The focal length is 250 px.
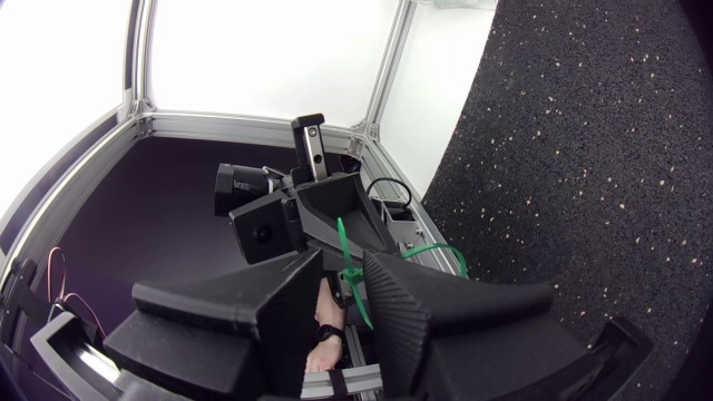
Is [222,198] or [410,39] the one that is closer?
[222,198]

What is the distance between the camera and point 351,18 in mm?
602

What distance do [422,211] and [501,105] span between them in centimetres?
25.8

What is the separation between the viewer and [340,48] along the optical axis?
0.652 m

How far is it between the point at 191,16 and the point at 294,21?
308 mm

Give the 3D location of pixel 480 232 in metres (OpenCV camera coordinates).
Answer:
(0.206, 0.068, 0.346)

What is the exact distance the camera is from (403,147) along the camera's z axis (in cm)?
62.6

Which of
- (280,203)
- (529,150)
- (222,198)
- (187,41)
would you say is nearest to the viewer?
(280,203)

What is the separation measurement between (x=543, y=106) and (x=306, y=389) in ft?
1.422

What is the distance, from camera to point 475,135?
0.371 metres

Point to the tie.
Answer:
[354,283]

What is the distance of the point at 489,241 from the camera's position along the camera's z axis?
1.072ft

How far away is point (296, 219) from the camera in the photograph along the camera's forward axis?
0.190 meters

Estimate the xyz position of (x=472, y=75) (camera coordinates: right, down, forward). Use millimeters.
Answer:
(230, -205, 386)

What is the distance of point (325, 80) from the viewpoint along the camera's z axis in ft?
2.293

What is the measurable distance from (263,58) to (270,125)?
19.9 centimetres

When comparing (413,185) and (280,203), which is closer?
(280,203)

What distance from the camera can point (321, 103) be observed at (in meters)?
0.736
